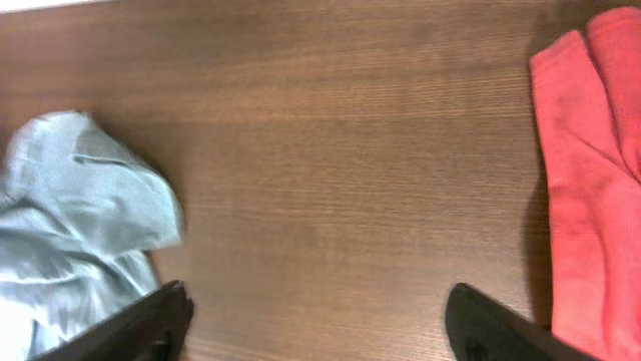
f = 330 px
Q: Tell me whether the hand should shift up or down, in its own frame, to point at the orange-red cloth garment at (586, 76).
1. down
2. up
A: 2. up
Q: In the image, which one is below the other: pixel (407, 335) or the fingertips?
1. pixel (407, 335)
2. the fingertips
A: 1. pixel (407, 335)
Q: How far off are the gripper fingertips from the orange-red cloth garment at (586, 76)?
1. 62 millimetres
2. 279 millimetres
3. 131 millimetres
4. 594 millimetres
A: 2. 279 millimetres
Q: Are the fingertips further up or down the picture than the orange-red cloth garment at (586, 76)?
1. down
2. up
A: 1. down
